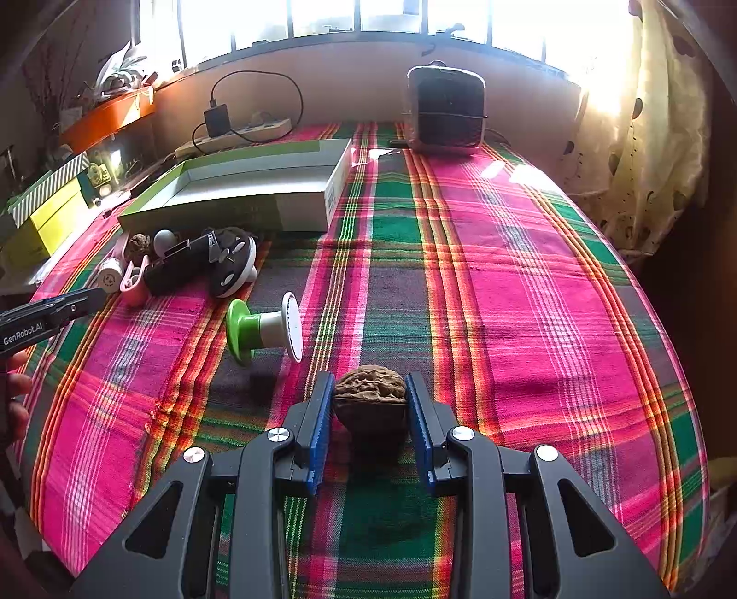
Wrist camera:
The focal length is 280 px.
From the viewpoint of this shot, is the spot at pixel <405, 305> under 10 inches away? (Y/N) Y
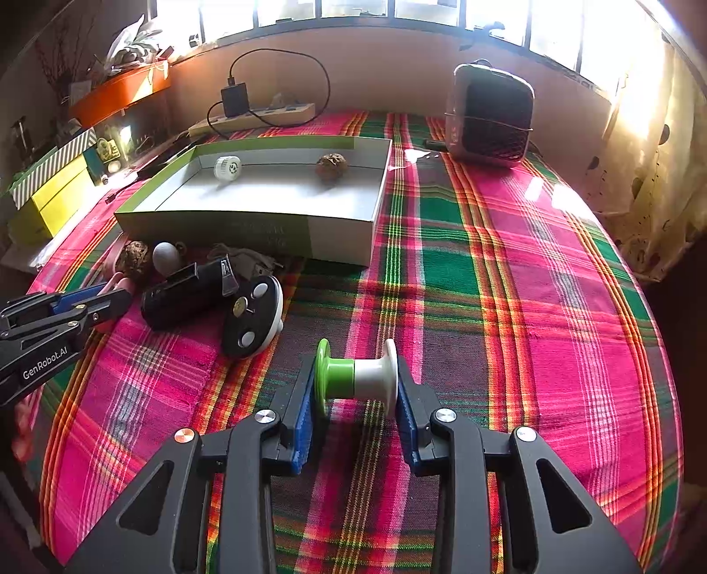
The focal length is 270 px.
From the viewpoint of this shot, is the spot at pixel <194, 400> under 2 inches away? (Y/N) N
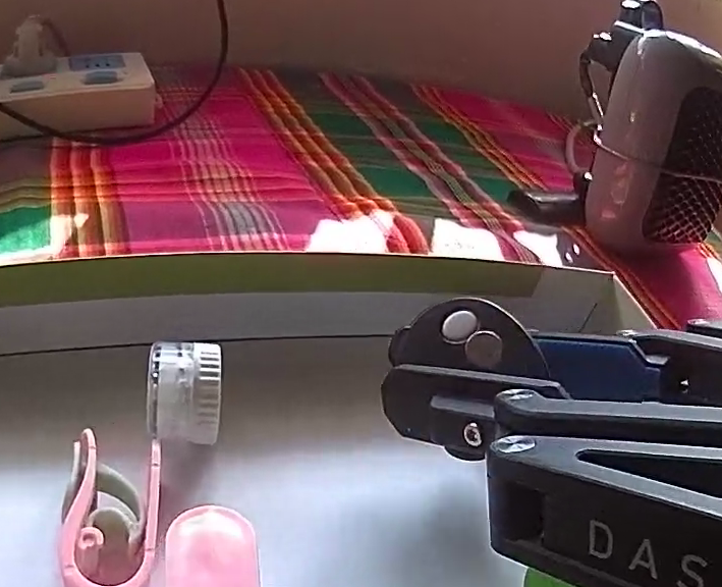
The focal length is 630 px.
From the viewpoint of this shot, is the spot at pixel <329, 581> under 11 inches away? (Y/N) Y
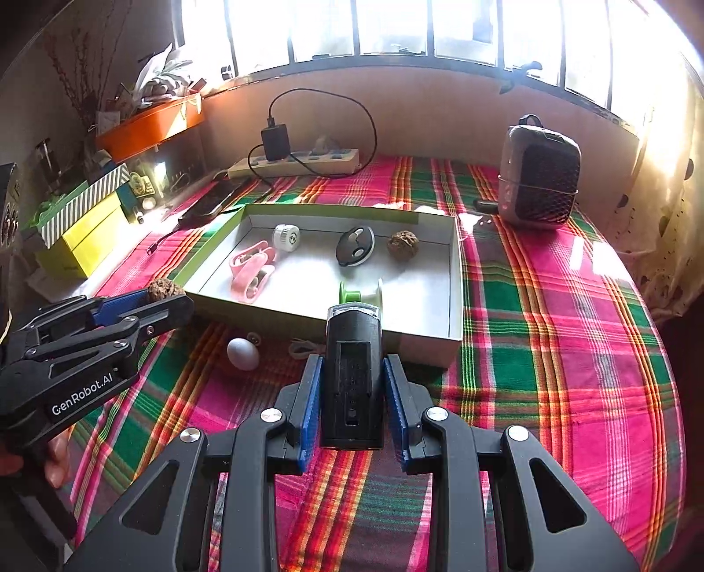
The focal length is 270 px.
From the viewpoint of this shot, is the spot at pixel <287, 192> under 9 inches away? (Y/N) N
